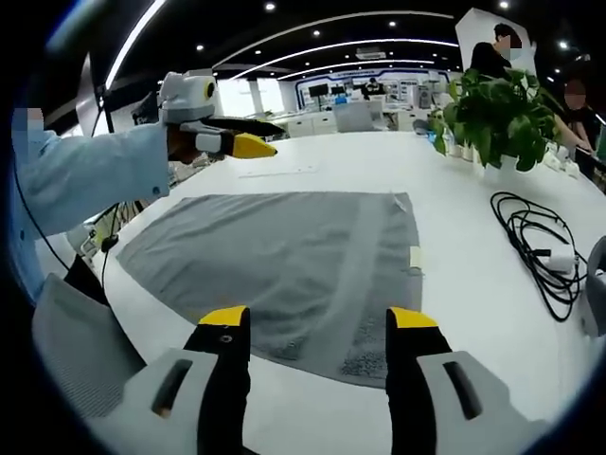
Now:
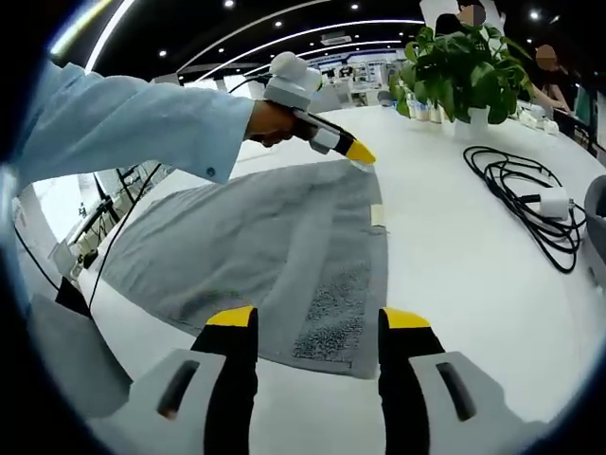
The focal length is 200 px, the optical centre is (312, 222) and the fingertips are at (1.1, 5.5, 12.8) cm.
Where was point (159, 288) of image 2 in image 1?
[198, 297]
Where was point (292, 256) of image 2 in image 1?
[340, 286]
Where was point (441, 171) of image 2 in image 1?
[469, 216]
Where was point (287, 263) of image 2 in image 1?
[336, 293]
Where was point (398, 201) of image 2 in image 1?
[432, 245]
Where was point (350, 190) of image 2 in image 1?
[392, 228]
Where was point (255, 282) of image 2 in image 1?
[306, 307]
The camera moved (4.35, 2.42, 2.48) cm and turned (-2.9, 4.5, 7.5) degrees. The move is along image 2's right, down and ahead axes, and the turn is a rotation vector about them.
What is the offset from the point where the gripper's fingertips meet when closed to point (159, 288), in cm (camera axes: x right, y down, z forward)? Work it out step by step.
Same point in image 1: (198, 297)
Lens distortion: too large to triangulate
Depth by eye: about 20.0 cm
Right of the camera: about -20.7 cm
Down from the camera: about 8.9 cm
Offset = (right, down, depth) - fingertips = (-20.7, 8.9, 20.0) - (1.1, 5.5, 12.8) = (-21.8, 3.4, 7.2) cm
Between the fingers? no
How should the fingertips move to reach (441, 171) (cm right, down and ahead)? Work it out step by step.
Same point in image 1: (469, 216)
Lens distortion: too large to triangulate
Depth by eye: about 25.6 cm
Right of the camera: about 19.9 cm
Down from the camera: about -7.9 cm
Offset = (right, down, depth) - fingertips = (19.9, -7.9, 25.6) - (1.1, 5.5, 12.8) = (18.8, -13.4, 12.8) cm
Between the fingers? no
